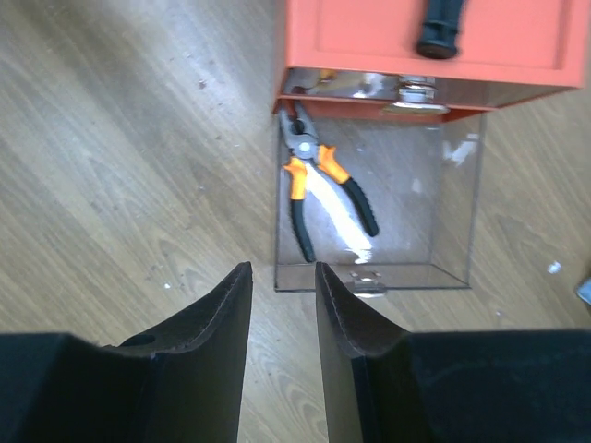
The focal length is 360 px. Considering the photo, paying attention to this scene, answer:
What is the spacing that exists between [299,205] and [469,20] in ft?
0.60

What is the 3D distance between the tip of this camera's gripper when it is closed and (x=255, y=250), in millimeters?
189

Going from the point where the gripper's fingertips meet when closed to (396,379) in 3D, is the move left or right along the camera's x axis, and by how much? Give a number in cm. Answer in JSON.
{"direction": "right", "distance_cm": 1.7}

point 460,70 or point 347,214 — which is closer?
point 460,70

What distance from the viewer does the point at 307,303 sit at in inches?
13.69

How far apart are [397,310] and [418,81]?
232mm

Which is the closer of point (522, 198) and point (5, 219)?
point (5, 219)

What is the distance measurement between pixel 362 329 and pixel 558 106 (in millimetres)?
388

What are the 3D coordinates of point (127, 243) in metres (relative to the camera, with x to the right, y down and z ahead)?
(-0.151, 0.018, 0.321)

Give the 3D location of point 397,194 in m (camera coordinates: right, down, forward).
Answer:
(0.094, -0.028, 0.344)

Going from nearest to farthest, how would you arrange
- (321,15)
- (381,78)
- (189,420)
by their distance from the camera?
(189,420), (321,15), (381,78)

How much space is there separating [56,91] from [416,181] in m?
0.33

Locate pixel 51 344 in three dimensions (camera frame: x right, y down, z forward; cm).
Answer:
(-2.4, 1.2, 3.4)

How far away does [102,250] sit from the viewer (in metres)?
0.32

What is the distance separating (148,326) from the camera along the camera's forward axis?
1.092ft

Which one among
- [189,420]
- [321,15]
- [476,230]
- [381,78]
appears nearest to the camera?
[189,420]

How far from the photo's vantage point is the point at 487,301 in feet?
1.21

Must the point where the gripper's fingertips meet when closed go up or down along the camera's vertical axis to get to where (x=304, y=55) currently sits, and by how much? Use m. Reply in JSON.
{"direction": "up", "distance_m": 0.101}

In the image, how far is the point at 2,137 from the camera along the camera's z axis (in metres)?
0.30

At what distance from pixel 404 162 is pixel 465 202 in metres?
0.07

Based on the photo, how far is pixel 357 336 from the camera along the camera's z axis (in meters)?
0.07

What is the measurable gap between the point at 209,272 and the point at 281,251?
0.07 m

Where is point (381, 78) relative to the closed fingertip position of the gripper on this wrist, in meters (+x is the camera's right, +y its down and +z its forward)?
(0.051, -0.098, 0.047)

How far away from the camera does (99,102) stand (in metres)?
0.30

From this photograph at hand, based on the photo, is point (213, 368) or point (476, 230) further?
point (476, 230)

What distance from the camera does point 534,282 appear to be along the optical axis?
0.37 meters

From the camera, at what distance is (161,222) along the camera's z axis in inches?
12.68
